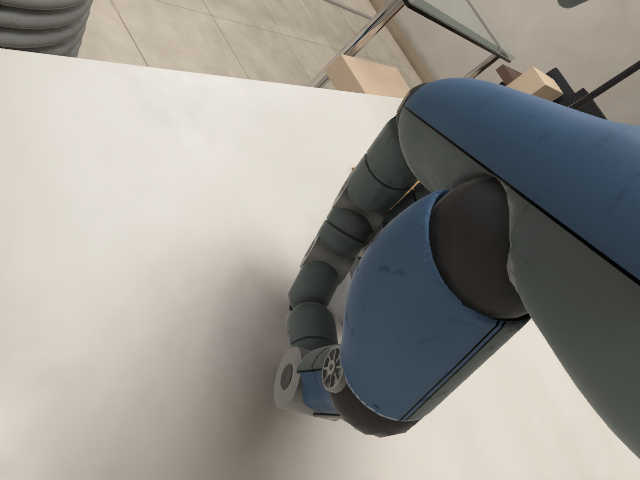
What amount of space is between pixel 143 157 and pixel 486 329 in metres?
0.232

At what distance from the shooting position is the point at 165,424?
0.682ft

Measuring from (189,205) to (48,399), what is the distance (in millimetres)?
136

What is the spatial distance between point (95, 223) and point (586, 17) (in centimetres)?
383.1

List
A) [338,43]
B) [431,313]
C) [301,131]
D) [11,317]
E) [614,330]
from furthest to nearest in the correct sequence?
[338,43], [301,131], [11,317], [431,313], [614,330]

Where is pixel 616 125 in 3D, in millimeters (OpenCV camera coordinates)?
(65, -25, 100)

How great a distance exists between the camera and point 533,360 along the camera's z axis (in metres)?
0.541

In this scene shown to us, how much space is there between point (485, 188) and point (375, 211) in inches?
5.07

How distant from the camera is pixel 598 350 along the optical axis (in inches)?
3.14

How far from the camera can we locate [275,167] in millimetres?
369

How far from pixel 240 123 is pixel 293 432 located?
0.236 metres

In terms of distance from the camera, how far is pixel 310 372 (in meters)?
0.193

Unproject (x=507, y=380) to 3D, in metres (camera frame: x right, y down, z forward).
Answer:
(0.194, 0.145, 0.468)

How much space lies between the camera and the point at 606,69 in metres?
3.140

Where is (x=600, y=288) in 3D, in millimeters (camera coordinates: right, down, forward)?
(49, 8, 79)

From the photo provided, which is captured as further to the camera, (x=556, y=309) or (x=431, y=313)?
(x=431, y=313)

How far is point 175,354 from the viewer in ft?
0.749

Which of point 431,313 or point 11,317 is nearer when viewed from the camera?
point 431,313

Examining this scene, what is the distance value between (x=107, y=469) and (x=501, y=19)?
397.2 centimetres

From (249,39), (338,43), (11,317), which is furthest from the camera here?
(338,43)

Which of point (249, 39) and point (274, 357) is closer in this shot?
point (274, 357)

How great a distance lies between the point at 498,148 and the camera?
0.117 m

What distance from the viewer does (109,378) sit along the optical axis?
20.1 cm
